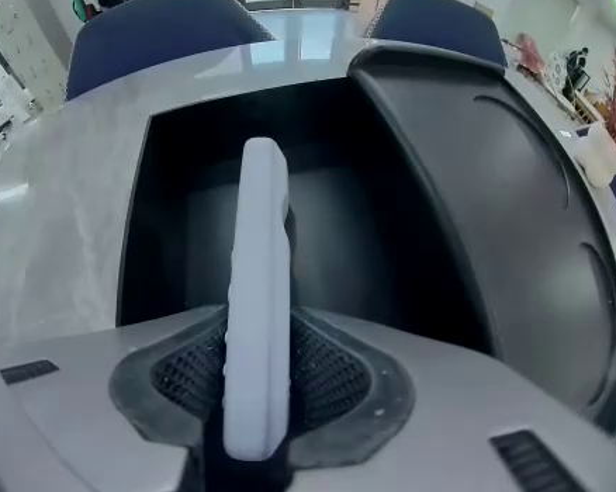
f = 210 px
In camera coordinates, the white remote control at (262, 274) has a depth of 91 millimetres.
Given point (132, 141) and point (393, 300), the farther one from the lens is point (132, 141).
In this image, the depth of point (137, 30) is roughly 164 millimetres.
The estimated depth of point (175, 291) from the camera is 108 millimetres.
From the viewpoint of this photo, point (221, 217) is 133 millimetres away.
Point (287, 144) is at a depth of 141 millimetres.
